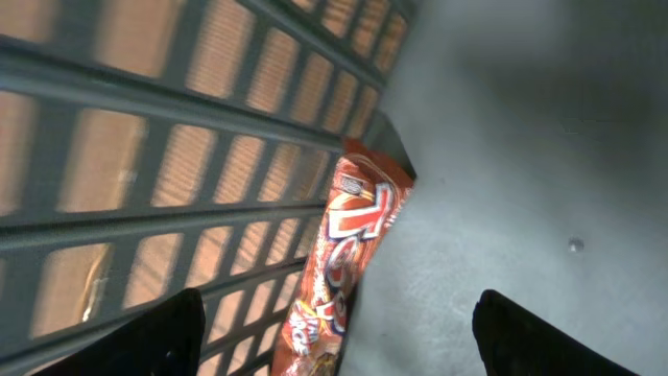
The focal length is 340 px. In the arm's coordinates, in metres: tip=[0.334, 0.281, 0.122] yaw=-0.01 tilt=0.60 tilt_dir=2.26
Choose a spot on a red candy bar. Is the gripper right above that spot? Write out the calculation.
Red candy bar: at (372, 184)
Where the gripper would land: (411, 247)
Gap right in the image ≈ -0.013 m
Gap up in the image ≈ 0.035 m
Image right, in the arm's axes = (cos(yaw), sin(yaw)) = (cos(-0.01), sin(-0.01)) = (1.000, -0.010)
Image up, in the arm's axes = (-sin(yaw), cos(yaw)) = (0.010, 1.000)
Move = gap right × image right + gap up × image up = -0.013 × (1.000, -0.010) + 0.035 × (0.010, 1.000) = (-0.013, 0.035) m
New position = tip + move = (0.334, 0.281) + (-0.013, 0.035) = (0.321, 0.316) m
Length of the move = √((-0.013)² + 0.035²) = 0.037 m
Lined up (within 0.02 m)? 0.037 ≥ 0.02, so no
